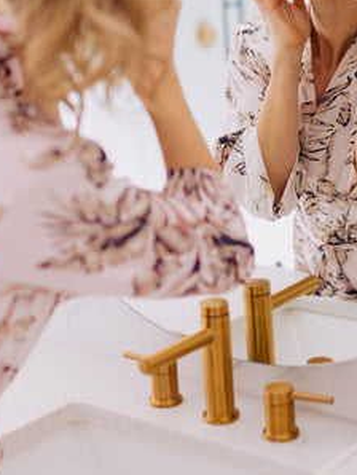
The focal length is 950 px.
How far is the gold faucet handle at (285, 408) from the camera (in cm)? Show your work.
Edge pixels: (263, 401), (333, 401)
Actual size ≈ 8.3 cm
Size in pixels = 333 − 263 = 70 px
Depth = focal length × actual size ÷ size in pixels = 950 × 8.3 ÷ 70 = 112.6 cm
